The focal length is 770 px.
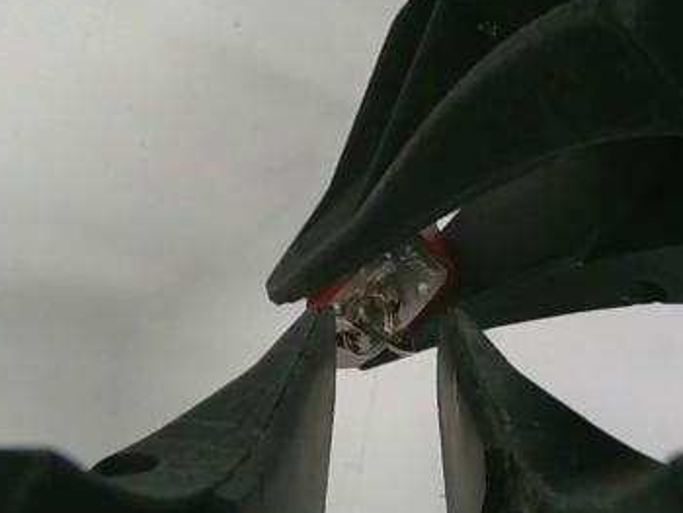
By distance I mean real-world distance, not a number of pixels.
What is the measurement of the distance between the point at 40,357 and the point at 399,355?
159 millimetres

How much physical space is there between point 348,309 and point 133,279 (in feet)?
0.509

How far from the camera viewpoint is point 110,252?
28.9 cm

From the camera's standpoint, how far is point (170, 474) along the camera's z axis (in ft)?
0.240

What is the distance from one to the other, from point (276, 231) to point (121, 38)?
0.098 m

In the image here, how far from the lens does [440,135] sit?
12.7 cm

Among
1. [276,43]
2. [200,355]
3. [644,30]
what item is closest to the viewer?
[644,30]

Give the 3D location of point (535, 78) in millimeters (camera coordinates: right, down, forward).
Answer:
(27, -25, 104)

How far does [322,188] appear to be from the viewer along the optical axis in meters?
0.342

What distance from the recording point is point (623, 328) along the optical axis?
0.470m

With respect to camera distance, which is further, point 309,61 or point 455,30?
point 309,61

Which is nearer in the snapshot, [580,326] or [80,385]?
[80,385]

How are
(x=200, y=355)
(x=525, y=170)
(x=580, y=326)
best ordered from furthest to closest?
(x=580, y=326) > (x=200, y=355) > (x=525, y=170)

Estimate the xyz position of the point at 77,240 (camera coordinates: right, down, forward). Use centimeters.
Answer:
(-9.5, -0.6, 28.2)

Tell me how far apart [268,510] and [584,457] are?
3.3 centimetres

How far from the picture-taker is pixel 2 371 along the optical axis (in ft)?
0.878

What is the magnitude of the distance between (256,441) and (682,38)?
66 mm

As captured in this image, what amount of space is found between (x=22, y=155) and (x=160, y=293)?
2.78 inches

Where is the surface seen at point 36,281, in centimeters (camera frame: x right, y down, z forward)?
(-10.6, 0.9, 27.4)

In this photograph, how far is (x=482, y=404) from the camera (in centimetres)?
9.6

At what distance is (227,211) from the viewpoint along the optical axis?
316 mm

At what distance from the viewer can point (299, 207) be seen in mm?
336

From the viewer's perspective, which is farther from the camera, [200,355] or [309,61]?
[309,61]
